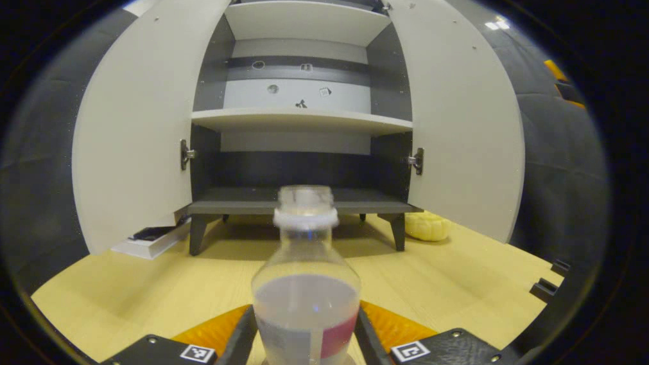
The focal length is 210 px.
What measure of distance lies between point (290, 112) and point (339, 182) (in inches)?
13.56

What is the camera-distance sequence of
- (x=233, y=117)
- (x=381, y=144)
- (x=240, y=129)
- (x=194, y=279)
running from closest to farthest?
1. (x=194, y=279)
2. (x=233, y=117)
3. (x=240, y=129)
4. (x=381, y=144)

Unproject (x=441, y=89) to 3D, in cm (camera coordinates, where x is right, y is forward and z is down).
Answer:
(23.6, 32.0, -21.2)

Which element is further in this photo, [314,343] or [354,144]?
[354,144]

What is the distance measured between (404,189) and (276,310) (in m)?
0.45

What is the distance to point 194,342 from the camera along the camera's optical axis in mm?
58

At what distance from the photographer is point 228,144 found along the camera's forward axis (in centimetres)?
56.4

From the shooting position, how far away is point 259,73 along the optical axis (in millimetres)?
598

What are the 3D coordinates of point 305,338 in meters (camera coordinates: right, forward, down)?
(-0.007, 0.079, 0.092)

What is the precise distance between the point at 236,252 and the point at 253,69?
66.1cm

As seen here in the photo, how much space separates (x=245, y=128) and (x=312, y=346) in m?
0.54

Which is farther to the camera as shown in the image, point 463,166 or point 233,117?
point 233,117

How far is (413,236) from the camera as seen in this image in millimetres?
541

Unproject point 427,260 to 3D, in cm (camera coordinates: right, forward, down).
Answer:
(24.8, 40.4, 19.5)

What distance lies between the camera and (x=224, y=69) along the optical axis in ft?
1.75

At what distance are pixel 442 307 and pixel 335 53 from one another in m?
0.89

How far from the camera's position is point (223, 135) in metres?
0.56

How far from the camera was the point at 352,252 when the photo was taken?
444 millimetres

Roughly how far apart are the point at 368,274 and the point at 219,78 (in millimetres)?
713

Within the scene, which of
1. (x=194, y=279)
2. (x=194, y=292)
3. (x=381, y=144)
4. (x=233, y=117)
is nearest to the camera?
(x=194, y=292)

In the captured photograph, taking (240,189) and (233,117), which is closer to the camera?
(233,117)

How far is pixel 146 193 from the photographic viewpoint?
0.657 feet

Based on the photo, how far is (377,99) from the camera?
63.3 cm
